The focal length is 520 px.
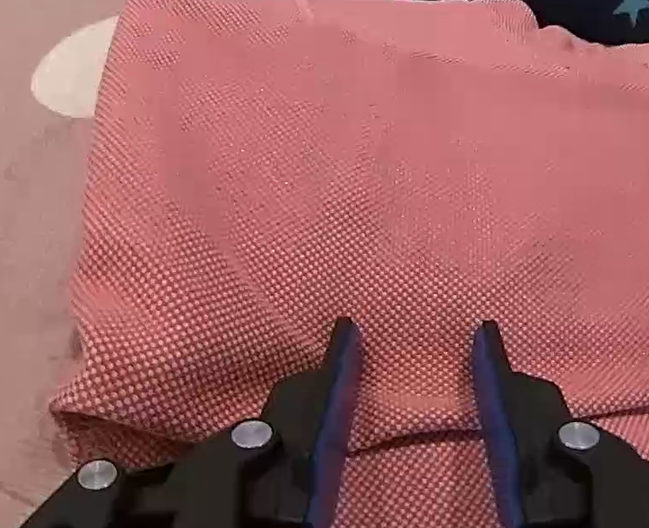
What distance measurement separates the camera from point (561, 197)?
0.458 ft

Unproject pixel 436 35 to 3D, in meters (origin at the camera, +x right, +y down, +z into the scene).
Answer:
(0.042, -0.088, 0.184)

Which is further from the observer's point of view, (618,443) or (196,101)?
(196,101)

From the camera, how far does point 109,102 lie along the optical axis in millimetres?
136

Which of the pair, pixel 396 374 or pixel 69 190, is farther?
pixel 69 190

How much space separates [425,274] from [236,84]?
81mm

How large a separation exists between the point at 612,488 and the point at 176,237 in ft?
0.32

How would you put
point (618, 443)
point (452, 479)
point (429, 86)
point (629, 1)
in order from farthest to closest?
1. point (629, 1)
2. point (429, 86)
3. point (452, 479)
4. point (618, 443)

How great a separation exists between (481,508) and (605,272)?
0.07 metres

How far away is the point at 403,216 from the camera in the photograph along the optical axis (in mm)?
132

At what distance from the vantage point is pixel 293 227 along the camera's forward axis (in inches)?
4.98

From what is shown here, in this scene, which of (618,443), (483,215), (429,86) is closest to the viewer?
(618,443)

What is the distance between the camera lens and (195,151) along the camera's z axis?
133 mm

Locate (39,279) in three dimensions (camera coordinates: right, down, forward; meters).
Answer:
(-0.072, 0.006, 0.118)

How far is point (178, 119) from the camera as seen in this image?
13.8 cm

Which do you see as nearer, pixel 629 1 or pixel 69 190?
pixel 69 190

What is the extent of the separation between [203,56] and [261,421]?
0.382 feet

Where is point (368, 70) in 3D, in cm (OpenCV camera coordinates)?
(1.3, -6.3, 16.2)

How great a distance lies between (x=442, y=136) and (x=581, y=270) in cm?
5.7

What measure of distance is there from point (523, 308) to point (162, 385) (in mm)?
84

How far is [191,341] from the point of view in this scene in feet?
0.34

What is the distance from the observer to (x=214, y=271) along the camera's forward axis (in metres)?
0.11

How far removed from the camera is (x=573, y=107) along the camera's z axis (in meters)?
0.16
